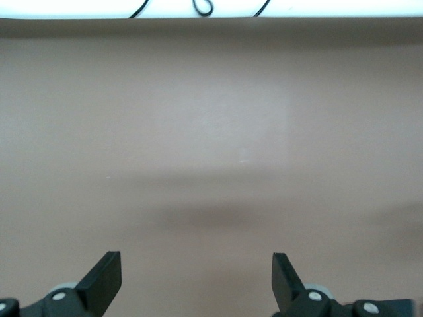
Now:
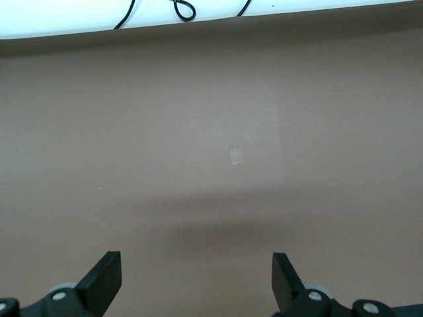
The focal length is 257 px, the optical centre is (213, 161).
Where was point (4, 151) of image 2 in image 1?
[11, 134]
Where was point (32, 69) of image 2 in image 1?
[42, 52]
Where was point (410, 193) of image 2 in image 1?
[400, 200]
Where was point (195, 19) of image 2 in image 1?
[213, 15]
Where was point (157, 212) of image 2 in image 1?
[163, 204]
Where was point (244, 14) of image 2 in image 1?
[261, 15]
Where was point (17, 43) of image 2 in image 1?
[27, 23]
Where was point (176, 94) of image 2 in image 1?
[189, 89]
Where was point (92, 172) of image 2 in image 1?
[100, 160]
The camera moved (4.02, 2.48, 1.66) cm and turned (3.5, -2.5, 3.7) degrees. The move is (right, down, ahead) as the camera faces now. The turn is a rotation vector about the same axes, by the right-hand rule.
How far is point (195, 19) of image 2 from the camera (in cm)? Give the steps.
Match in image 1: (213, 15)
Lens distortion: small
Corrected for the turn = (213, 15) rotated by (-3.5, 2.5, -3.7) degrees = (215, 35)
Parallax in x = 215 − 195 = 20 px
Pixels from centre = 215 − 213 = 2 px
Depth = (focal length × move right − pixels from centre × move ahead) / parallax = (257 × 4.02 − 2 × 1.66) / 20 = (1033.14 − 3.32) / 20 = 1029.82 / 20 = 51.5 cm
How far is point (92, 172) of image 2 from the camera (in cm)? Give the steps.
Match in image 1: (100, 160)
Lens distortion: small
Corrected for the turn = (100, 160) rotated by (-3.5, 2.5, -3.7) degrees = (114, 182)
Parallax in x = 114 − 92 = 22 px
Pixels from centre = 114 − 213 = -99 px
Depth = (focal length × move right − pixels from centre × move ahead) / parallax = (257 × 4.02 − (-99) × 1.66) / 22 = (1033.14 − (-164.34)) / 22 = 1197.48 / 22 = 54.4 cm
